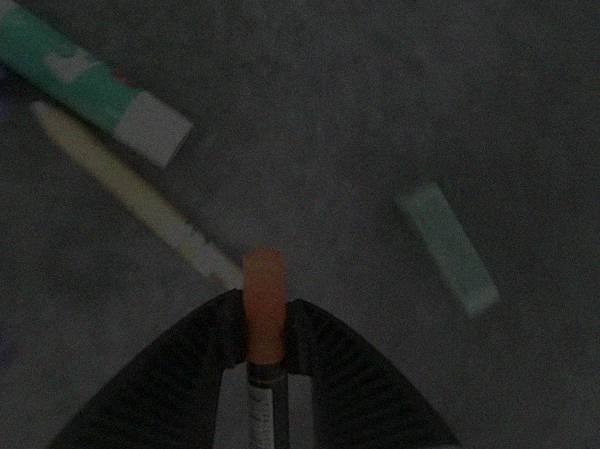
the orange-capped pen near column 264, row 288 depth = 121mm
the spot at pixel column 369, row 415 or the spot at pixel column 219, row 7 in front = The spot at pixel column 369, row 415
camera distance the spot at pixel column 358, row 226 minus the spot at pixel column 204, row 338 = 101mm
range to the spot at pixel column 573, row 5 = 205mm
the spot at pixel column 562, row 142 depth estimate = 216mm
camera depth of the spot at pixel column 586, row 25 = 207mm
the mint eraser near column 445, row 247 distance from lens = 216mm
